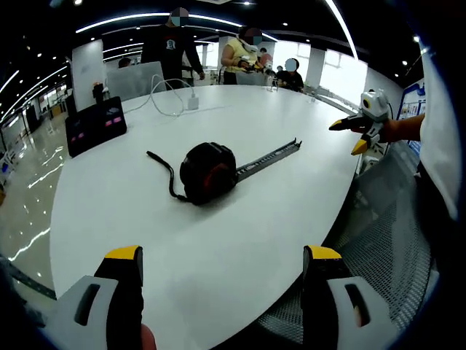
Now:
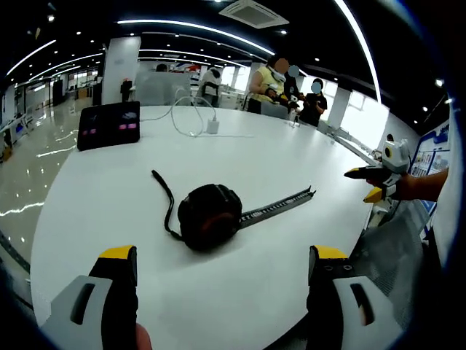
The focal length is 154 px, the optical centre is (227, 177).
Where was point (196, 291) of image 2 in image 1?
[211, 244]
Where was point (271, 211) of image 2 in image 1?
[263, 163]
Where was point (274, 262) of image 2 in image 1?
[275, 206]
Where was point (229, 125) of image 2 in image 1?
[208, 98]
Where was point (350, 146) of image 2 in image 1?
[332, 102]
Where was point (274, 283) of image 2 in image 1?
[279, 224]
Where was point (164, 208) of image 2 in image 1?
[165, 180]
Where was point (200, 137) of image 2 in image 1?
[183, 115]
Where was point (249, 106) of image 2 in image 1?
[224, 80]
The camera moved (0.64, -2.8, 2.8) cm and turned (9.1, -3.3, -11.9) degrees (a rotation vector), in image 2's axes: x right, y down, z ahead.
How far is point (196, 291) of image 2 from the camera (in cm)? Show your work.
In image 1: (211, 244)
Lens distortion: too large to triangulate
Depth by eye ≈ 15.2 cm
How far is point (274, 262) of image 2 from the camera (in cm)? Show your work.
In image 1: (275, 206)
Lens distortion: too large to triangulate
Depth by eye ≈ 20.6 cm
